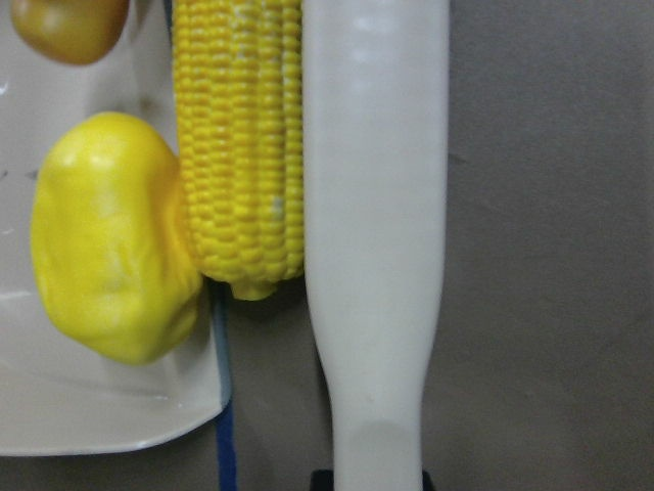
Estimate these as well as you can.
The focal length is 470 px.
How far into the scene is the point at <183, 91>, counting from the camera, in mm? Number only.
149
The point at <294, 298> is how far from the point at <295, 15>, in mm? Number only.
109
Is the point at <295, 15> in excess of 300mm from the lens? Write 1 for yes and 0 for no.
0
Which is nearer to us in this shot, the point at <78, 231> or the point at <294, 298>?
point at <78, 231>
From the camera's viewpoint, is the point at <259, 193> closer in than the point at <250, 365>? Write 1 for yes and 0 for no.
1
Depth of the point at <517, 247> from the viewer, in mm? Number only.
174
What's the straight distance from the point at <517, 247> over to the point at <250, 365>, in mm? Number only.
122
